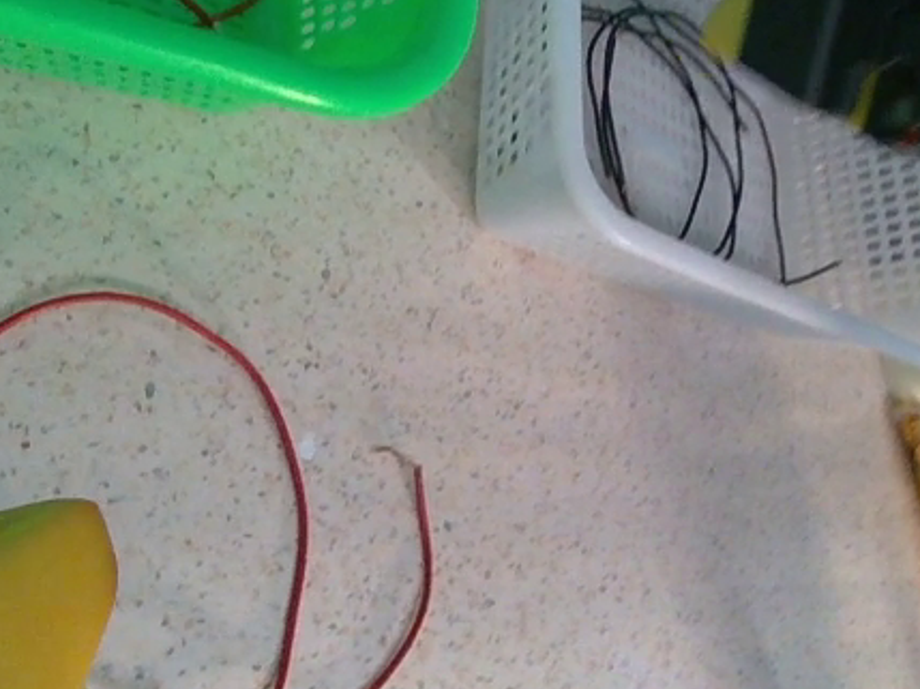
claw tip to the green basket near (146, 31) distance = 7 inches
claw tip to the white basket near (545, 95) distance = 10 inches
